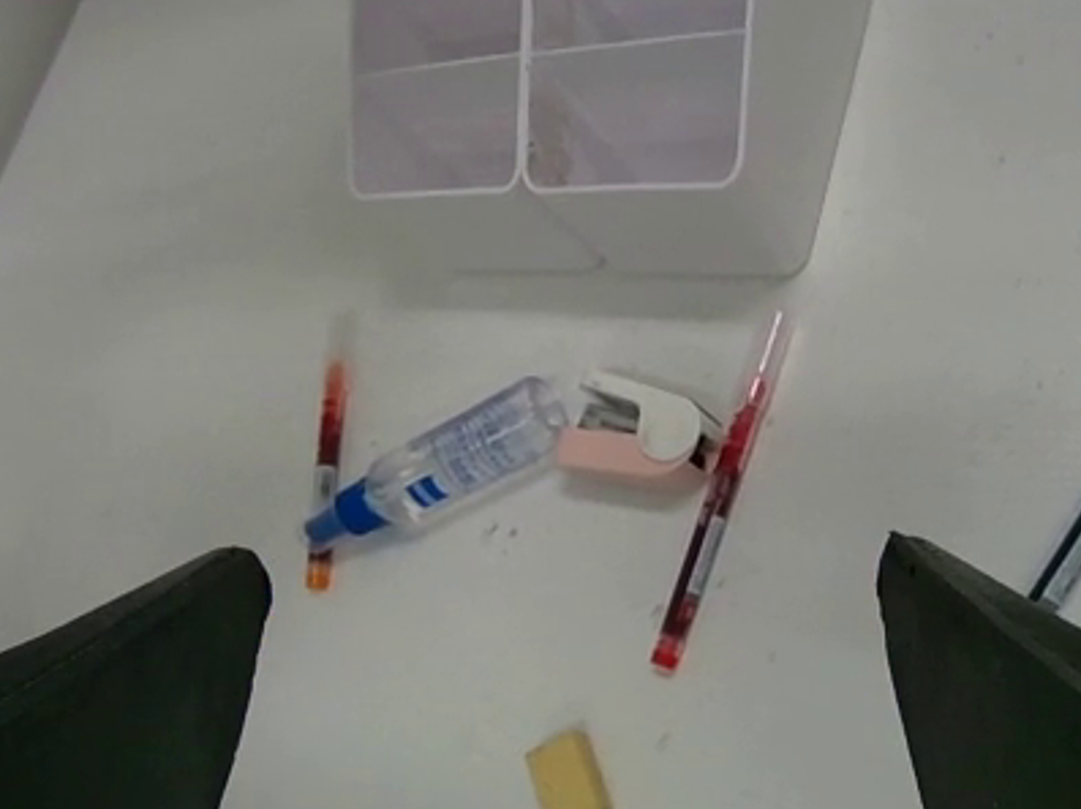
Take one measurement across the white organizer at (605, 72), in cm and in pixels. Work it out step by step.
Physical span ≈ 21.7 cm
Opposite edges: (355, 20), (864, 20)
Span in pixels = 864 - 355 = 509 px
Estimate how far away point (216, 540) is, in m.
0.533
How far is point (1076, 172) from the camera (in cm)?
38.2
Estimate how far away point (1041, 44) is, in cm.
40.8
